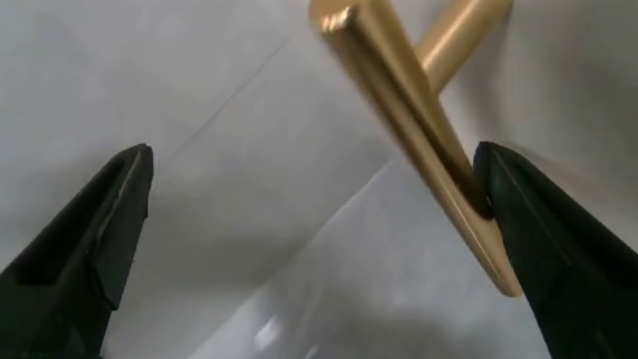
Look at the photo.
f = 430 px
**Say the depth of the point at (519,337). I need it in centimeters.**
63.9 cm

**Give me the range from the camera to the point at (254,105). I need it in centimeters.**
62.6 cm

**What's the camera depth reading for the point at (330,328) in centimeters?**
81.7 cm

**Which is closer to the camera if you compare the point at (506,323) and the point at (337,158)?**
the point at (506,323)

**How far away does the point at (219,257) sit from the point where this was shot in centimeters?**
78.7 cm

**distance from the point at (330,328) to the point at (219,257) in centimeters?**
24.9 cm

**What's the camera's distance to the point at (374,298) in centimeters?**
78.6 cm

